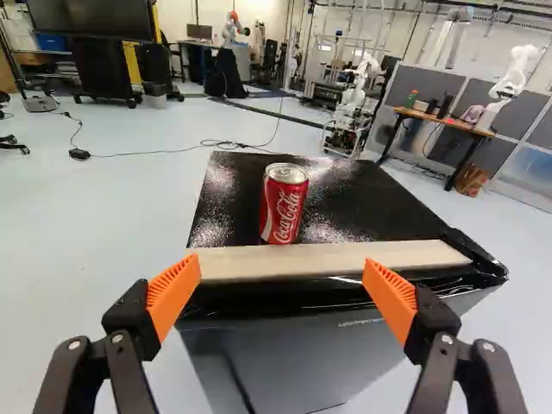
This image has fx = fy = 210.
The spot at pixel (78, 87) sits 3.65 m from the camera.
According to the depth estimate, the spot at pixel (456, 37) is 2.60 m from the camera.
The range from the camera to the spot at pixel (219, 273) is 0.26 m.
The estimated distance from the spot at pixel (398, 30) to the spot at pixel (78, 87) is 7.95 m.
